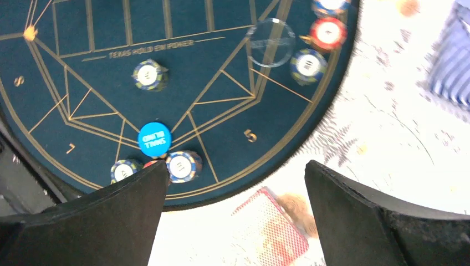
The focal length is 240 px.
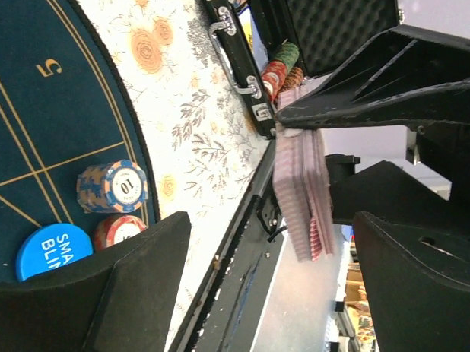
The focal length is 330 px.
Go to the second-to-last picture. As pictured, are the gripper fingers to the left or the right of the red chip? left
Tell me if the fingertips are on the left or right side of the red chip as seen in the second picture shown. right
